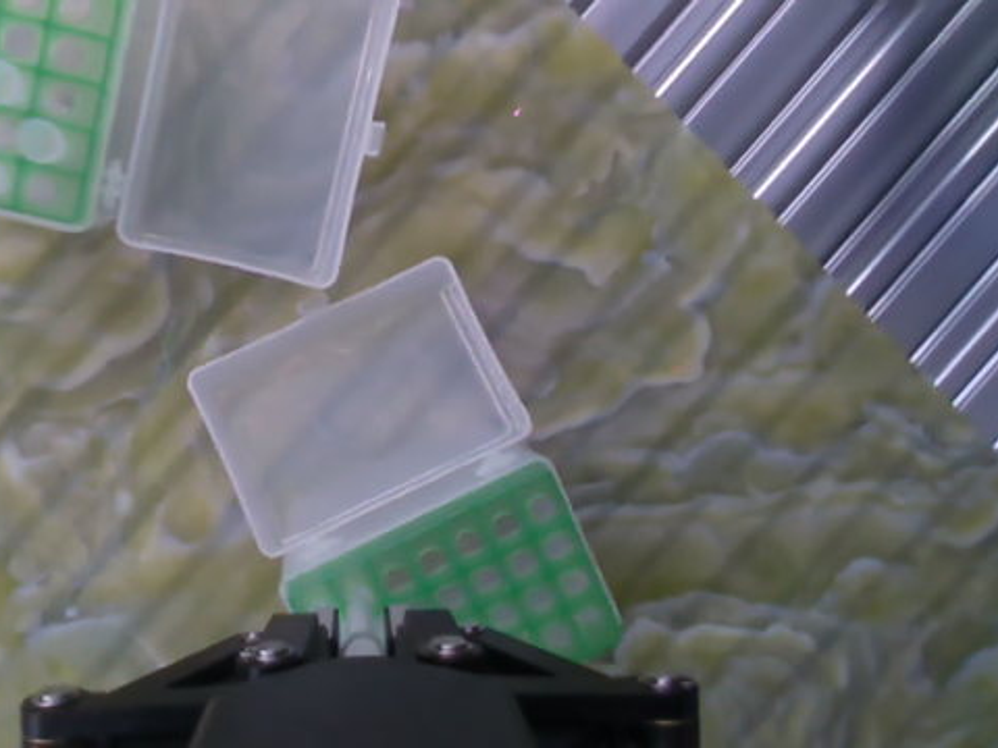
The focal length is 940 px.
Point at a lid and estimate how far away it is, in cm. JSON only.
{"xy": [364, 402], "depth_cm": 51.4}
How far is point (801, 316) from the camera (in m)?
0.539
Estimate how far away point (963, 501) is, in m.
0.567
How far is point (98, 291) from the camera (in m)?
0.490
